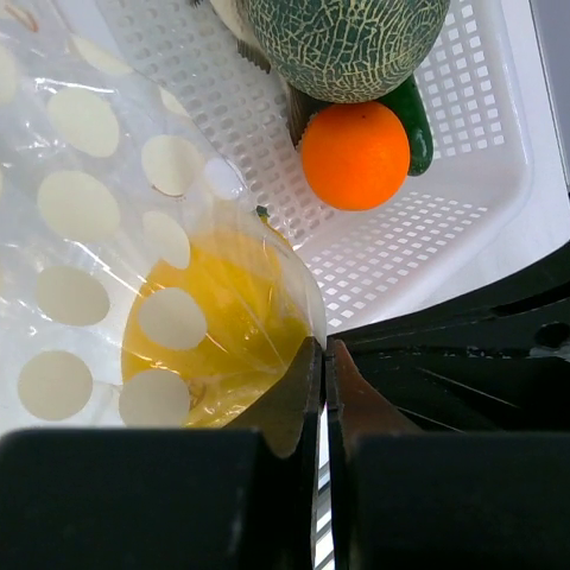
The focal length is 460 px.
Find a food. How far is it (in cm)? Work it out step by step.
Pixel: (356, 151)
Edges: (302, 160), (409, 153)
Span in pixels = sqrt((409 - 302)**2 + (160 - 153)**2) = 107 px
Real span ~ 7.3 cm
Depth = focal length * real span / span in pixels = 460 * 7.3 / 107 = 31.4 cm
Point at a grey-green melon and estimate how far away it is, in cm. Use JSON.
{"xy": [340, 50], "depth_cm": 24.0}
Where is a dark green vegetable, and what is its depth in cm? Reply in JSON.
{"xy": [404, 101], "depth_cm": 34.2}
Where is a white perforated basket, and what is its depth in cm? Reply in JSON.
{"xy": [377, 261], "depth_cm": 33.4}
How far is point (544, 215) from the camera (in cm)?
56.7
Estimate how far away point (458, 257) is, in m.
0.32
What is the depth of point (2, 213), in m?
0.14
